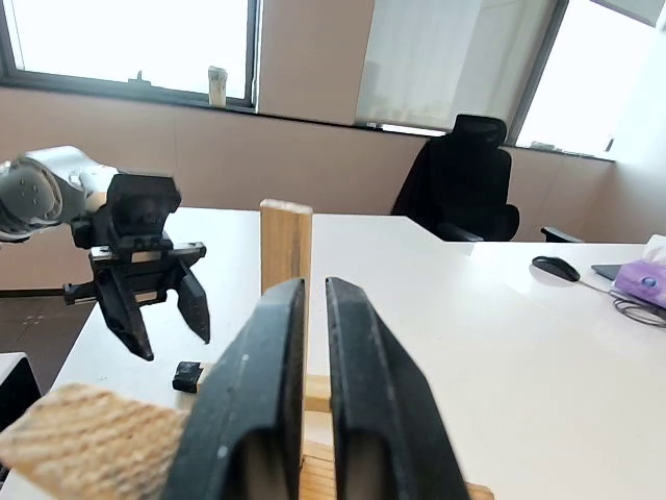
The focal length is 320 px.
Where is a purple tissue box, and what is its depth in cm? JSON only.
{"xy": [641, 278], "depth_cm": 62.5}
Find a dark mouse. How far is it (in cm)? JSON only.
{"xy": [556, 266], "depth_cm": 68.1}
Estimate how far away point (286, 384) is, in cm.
6.1
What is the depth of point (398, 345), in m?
0.068
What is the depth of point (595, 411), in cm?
35.6
